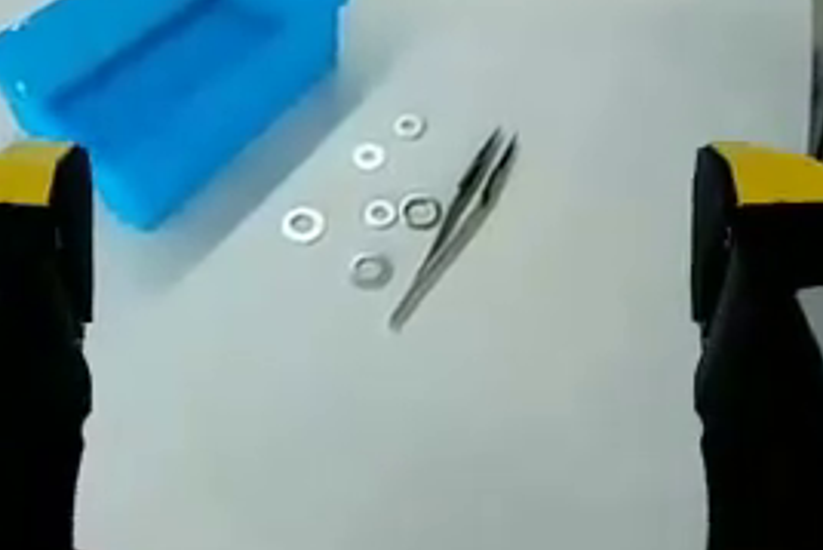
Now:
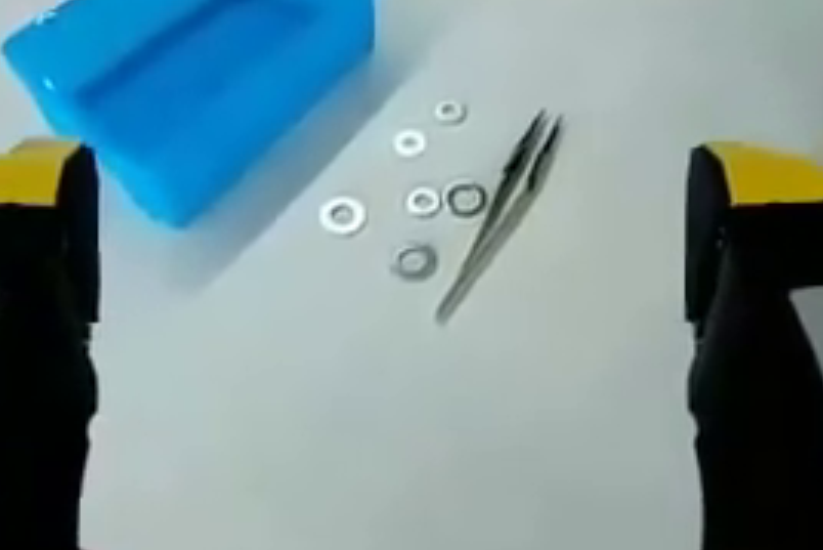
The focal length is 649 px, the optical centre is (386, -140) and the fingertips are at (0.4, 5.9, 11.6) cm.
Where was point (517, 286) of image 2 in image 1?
[476, 296]
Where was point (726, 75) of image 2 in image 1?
[692, 90]
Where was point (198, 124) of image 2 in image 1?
[167, 131]
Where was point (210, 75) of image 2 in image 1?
[179, 84]
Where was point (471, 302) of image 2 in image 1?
[424, 311]
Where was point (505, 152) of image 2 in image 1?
[461, 167]
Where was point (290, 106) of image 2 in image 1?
[255, 116]
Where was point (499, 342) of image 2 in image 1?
[459, 351]
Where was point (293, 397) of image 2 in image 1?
[254, 397]
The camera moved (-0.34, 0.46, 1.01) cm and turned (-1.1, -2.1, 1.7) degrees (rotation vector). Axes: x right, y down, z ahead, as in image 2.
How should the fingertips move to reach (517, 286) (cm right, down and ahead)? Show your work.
In image 1: (476, 296)
Lens distortion: too large to triangulate
Estimated depth ≈ 21.1 cm
Right of the camera ≈ 5.1 cm
Down from the camera ≈ 16.7 cm
From the fingertips = (right, down, depth) - fingertips = (5.1, 16.7, 21.1) - (0.4, 5.9, 11.6) = (4.7, 10.8, 9.5) cm
Between the fingers? no
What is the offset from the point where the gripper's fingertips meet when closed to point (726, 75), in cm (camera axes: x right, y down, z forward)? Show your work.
In image 1: (692, 90)
Lens distortion: too large to triangulate
Estimated depth ≈ 30.4 cm
Right of the camera ≈ 18.5 cm
Down from the camera ≈ 11.7 cm
From the fingertips = (right, down, depth) - fingertips = (18.5, 11.7, 30.4) - (0.4, 5.9, 11.6) = (18.1, 5.8, 18.8) cm
Between the fingers? no
